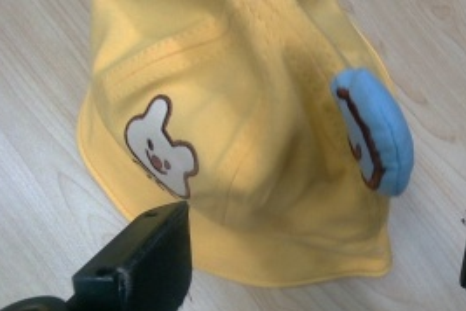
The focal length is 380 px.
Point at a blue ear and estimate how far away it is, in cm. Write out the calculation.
Location: (381, 138)
Endpoints: (356, 68), (398, 192)
Apparent size = sqrt((398 - 356)^2 + (192 - 68)^2) = 131 px
Physical size: about 4.1 cm
Distance from the camera = focal length * physical size / apparent size = 380 * 4.1 / 131 = 11.9 cm
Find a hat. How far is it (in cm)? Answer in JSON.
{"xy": [241, 119], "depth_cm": 14.7}
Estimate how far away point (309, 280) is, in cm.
24.0
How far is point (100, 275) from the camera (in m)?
0.065
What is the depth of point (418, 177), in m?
0.265
